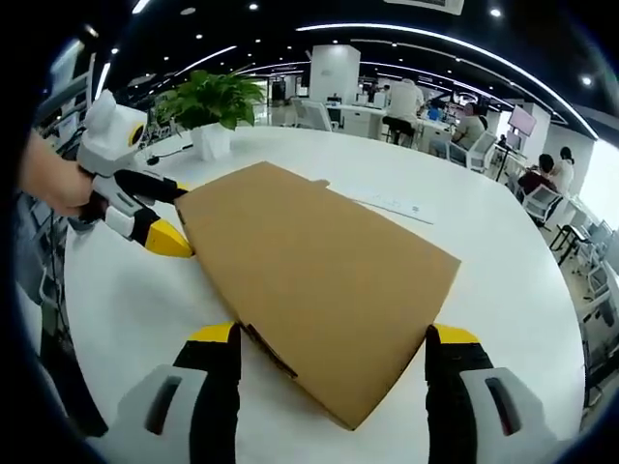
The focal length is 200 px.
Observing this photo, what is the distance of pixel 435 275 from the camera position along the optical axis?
132mm

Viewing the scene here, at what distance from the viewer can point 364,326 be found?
105mm

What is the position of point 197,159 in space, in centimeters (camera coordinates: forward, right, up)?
(60.0, -46.5, 27.6)

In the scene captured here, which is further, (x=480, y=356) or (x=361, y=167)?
(x=361, y=167)

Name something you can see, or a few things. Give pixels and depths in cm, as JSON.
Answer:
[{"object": "white pot", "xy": [212, 142], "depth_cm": 55.4}]

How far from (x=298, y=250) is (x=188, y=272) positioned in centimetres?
19.6

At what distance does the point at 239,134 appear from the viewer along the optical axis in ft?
2.92

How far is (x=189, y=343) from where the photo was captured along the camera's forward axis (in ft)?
0.24

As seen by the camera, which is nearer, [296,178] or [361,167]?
[296,178]

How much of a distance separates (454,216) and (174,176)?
0.78m

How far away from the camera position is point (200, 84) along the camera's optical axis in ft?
1.32

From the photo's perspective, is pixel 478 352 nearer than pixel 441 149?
Yes

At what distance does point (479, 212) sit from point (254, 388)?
580 mm

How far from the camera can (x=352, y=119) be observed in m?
2.75

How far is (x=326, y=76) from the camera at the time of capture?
4020mm

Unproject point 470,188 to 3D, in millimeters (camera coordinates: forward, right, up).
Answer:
(537, 478, 154)

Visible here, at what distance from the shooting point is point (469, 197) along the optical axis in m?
0.48

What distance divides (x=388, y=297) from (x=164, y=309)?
0.26m
